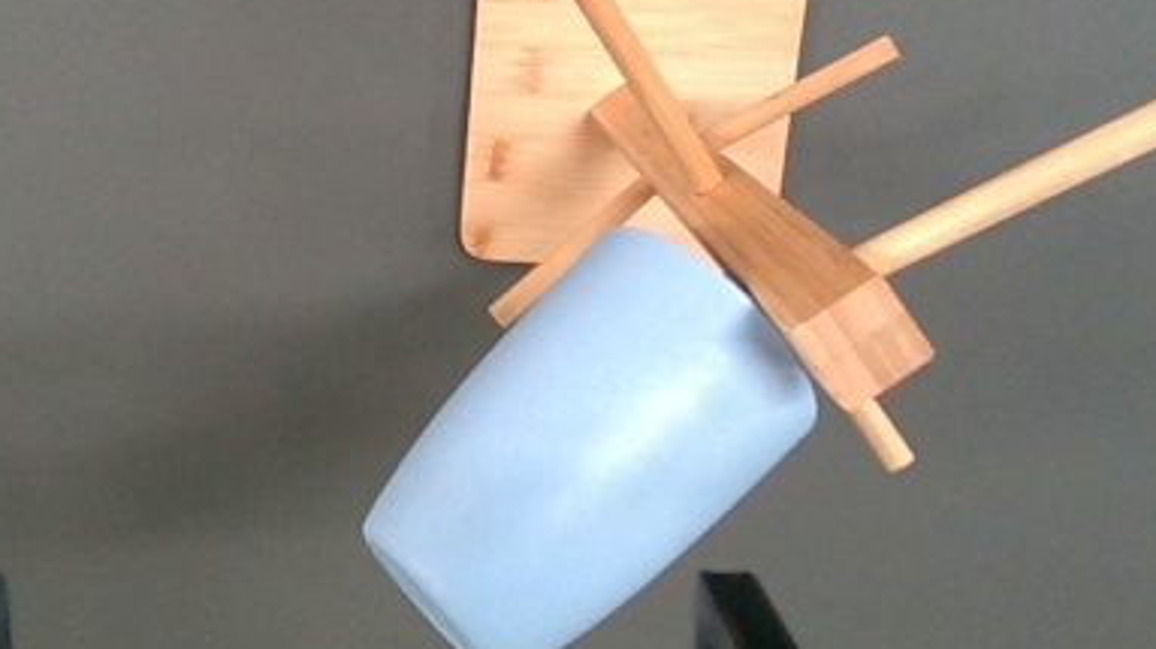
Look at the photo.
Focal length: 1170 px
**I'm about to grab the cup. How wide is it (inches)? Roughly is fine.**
~3 inches

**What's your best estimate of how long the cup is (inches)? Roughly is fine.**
~4 inches

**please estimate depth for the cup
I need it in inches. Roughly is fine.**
~11 inches

